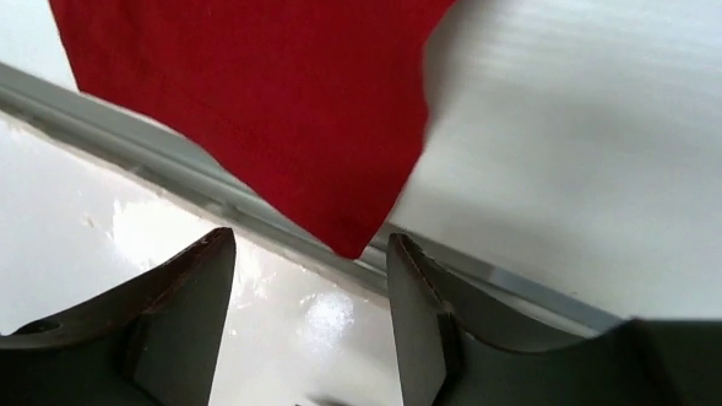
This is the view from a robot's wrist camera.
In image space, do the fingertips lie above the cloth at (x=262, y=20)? no
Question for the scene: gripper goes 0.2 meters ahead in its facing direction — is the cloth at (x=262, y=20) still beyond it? no
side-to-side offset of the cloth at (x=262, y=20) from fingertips left 18 millimeters
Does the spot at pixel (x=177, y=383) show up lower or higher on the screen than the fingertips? lower
